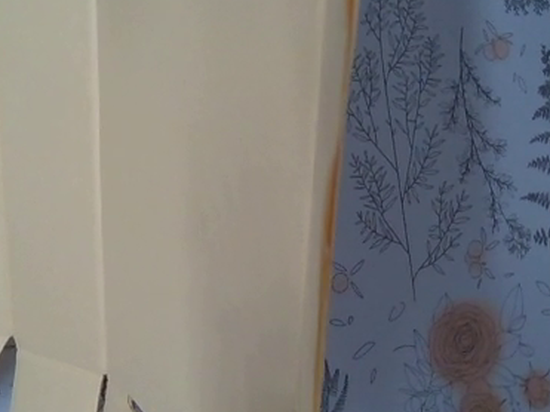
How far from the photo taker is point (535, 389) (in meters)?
0.303

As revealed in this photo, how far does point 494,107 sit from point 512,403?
0.515ft

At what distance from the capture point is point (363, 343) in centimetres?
27.2

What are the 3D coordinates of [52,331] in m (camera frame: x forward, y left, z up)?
(0.200, 0.077, -0.044)

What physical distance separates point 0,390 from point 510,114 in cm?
27.1

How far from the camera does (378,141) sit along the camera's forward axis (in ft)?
0.912

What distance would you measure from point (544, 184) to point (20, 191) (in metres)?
0.257

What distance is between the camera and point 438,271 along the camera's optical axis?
11.27 inches

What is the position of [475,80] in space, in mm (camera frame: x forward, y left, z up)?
(296, -102, 64)

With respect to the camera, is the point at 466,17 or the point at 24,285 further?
the point at 466,17

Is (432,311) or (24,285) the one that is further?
(432,311)

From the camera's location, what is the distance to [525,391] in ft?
0.988

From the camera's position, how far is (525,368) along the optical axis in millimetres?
302

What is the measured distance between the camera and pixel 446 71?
29.1 cm

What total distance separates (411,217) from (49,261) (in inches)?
6.57

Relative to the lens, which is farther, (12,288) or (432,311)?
(432,311)

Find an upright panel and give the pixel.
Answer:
[184, 150]

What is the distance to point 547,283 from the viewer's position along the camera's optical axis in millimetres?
308
